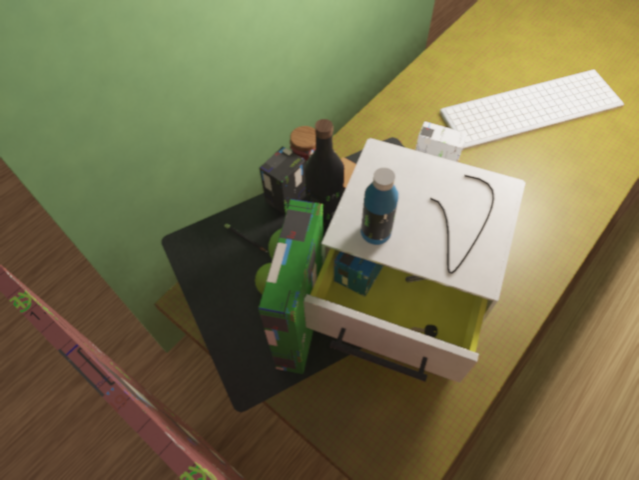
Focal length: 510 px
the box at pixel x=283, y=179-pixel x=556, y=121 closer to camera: box at pixel x=283, y=179
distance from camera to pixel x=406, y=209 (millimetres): 844
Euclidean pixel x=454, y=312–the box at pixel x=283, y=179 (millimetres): 420
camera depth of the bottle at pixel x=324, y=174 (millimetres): 929
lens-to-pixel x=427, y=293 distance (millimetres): 892
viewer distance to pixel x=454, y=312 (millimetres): 874
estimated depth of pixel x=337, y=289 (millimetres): 899
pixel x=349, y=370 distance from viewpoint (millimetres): 954
